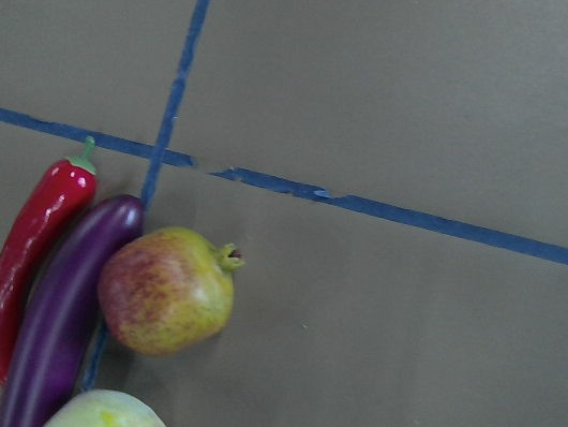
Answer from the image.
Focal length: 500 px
Operator: What's the distance to pixel x=284, y=83 from the camera position? Tell me briefly.
Robot: I'd estimate 35cm.
Operator: Please tell me the depth of pixel x=162, y=384 as seen from the camera. Tell me briefly.
Robot: Estimated at 33cm.
Operator: Camera distance of pixel x=410, y=157? Tell me briefly.
Robot: Close to 33cm.
Operator: From pixel x=437, y=194, how far is pixel x=162, y=384? Tell me briefly.
Robot: Looks like 22cm.
Operator: In the actual world, pixel x=284, y=83 is how far from pixel x=410, y=157? Tell me briefly.
Robot: About 10cm.
Operator: For this image, determine the depth of pixel x=557, y=335. Tell me briefly.
Robot: Roughly 30cm from the viewpoint.
